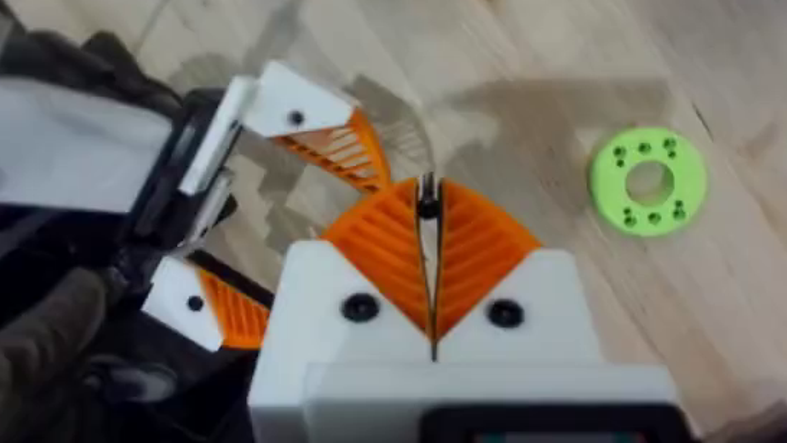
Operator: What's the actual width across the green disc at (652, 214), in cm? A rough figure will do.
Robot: 9 cm
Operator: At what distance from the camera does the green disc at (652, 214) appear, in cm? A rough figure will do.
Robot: 44 cm
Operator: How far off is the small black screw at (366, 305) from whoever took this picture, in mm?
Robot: 128 mm
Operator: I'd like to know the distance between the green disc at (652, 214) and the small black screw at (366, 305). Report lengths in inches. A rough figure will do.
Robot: 15 in
